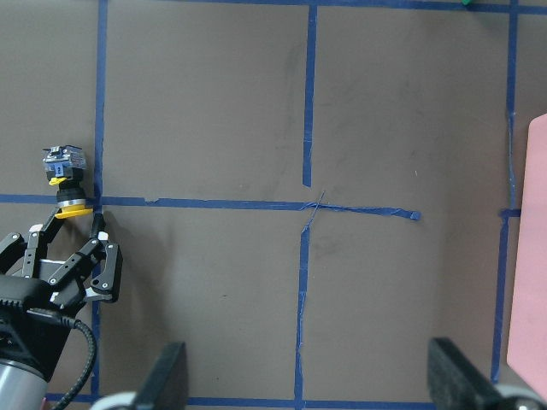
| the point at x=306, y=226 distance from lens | 46 cm. |
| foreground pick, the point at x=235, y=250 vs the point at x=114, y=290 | The point at x=114, y=290. |
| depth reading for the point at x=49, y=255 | 46 cm. |
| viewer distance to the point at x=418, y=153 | 46 cm. |
